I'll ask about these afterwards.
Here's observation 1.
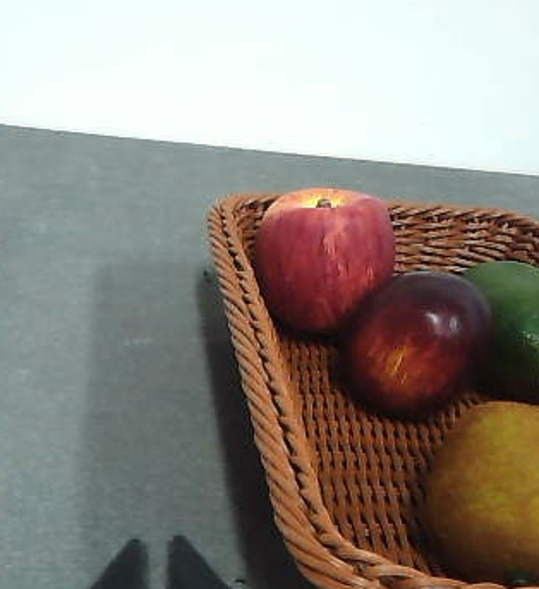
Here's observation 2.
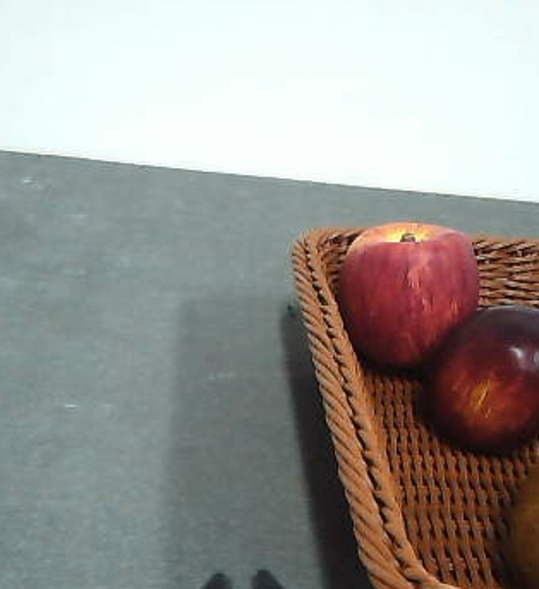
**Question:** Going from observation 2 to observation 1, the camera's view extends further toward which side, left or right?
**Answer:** right

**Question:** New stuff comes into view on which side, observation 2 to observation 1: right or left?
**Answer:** right

